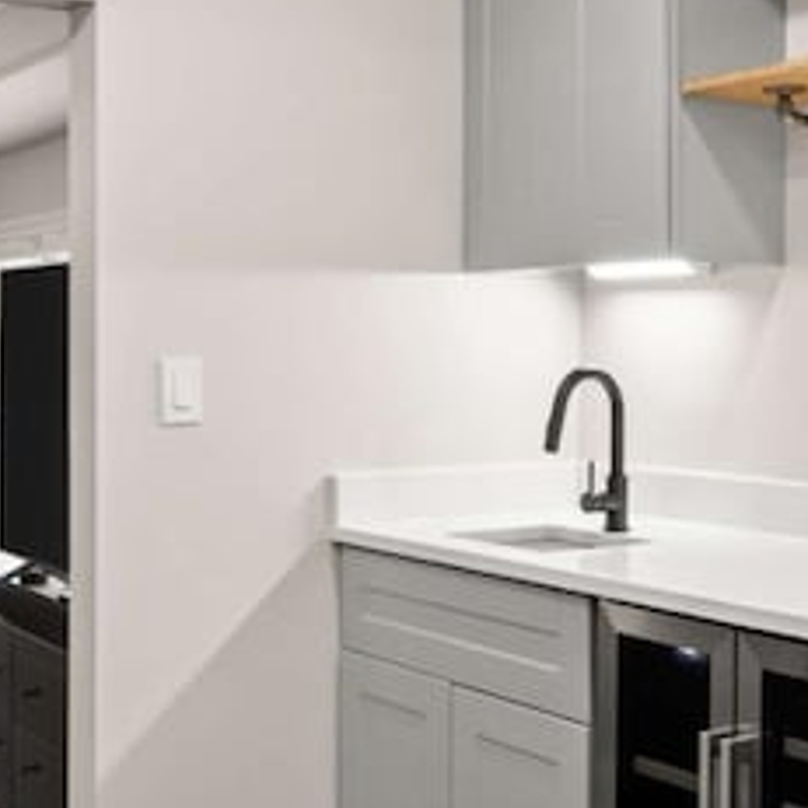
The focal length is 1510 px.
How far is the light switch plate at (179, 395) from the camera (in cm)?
288.1
